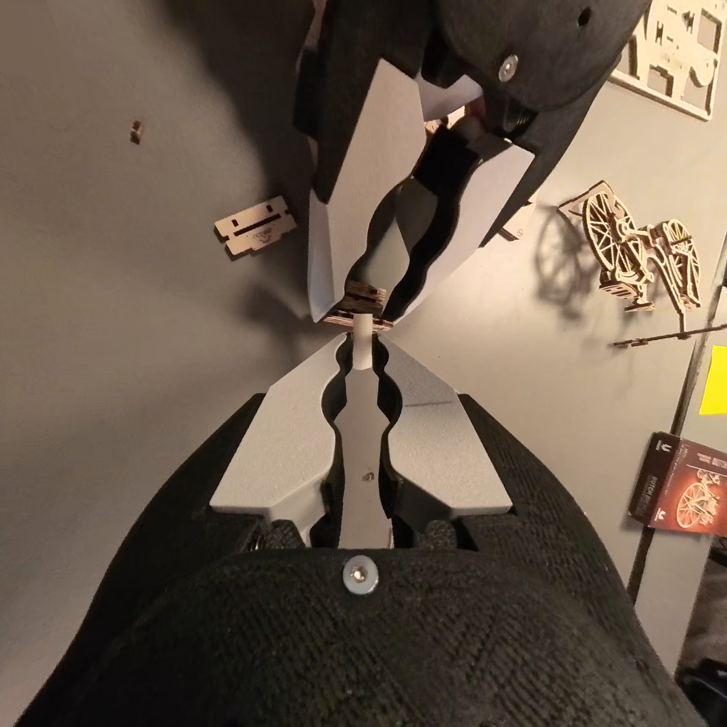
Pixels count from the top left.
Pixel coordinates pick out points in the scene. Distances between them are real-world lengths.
Estimate the distance that separates the spot at (314, 26) and the spot at (317, 216).
Answer: about 7.4 cm
Estimate the distance that separates the spot at (272, 421) and the spot at (66, 501).
Answer: about 12.7 cm
Estimate the distance that separates the spot at (419, 449) and the spot at (79, 42).
Answer: about 19.8 cm
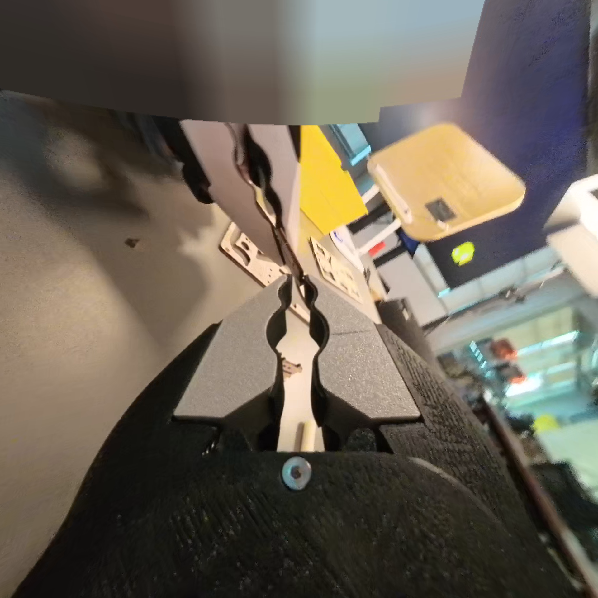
Estimate the distance that separates the spot at (544, 440) and the spot at (248, 396).
Answer: about 675.5 cm
Estimate the distance that separates the spot at (239, 187) and the spot at (268, 226).
Answer: about 2.9 cm
Estimate the distance that separates the spot at (154, 205) and the spot at (150, 218).
Answer: about 1.7 cm
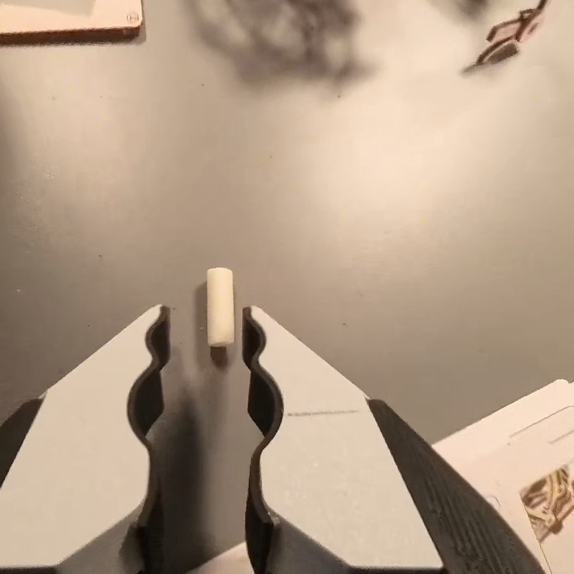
Estimate the distance that separates the spot at (449, 469) and the spot at (393, 157).
Answer: about 14.8 cm
Estimate the distance that separates the spot at (129, 496) and the spot at (206, 415).
Answer: about 8.6 cm
Estimate the distance that separates the spot at (434, 62) and the spot at (499, 200).
Answer: about 6.8 cm
